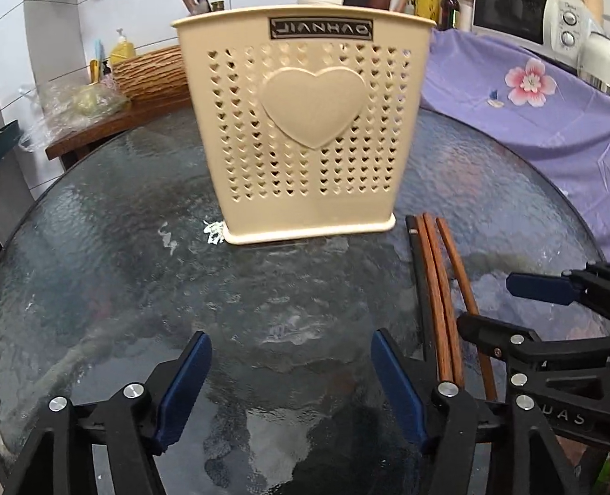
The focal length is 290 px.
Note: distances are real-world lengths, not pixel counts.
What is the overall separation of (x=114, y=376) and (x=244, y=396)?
8.2cm

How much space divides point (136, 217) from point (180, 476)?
227 millimetres

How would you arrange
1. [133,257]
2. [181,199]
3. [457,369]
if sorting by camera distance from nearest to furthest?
[457,369] < [133,257] < [181,199]

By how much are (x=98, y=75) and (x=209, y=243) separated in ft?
3.466

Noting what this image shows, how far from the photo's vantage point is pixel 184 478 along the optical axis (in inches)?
3.63

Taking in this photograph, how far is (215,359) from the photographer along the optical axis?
14.2 cm

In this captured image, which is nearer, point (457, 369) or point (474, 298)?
point (457, 369)

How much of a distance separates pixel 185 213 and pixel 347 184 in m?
0.146

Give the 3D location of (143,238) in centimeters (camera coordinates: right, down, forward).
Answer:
(-13.8, -0.9, 21.7)

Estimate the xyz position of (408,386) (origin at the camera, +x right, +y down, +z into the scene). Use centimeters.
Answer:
(3.2, 4.2, 7.6)

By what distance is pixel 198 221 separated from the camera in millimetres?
230

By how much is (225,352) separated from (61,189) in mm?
387

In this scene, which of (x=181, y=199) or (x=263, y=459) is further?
(x=181, y=199)

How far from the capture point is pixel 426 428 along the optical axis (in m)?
0.060

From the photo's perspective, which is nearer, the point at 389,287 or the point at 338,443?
the point at 338,443

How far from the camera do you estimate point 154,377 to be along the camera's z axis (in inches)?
3.00

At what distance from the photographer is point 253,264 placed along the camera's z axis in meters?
0.194

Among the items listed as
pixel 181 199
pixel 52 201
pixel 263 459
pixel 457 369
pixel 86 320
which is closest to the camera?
pixel 263 459

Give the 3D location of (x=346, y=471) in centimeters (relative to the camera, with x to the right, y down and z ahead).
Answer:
(2.0, 10.1, 9.9)

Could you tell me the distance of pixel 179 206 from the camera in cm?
24.8

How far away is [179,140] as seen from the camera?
0.380 metres

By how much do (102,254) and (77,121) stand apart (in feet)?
2.187

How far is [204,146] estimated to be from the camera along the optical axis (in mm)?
153
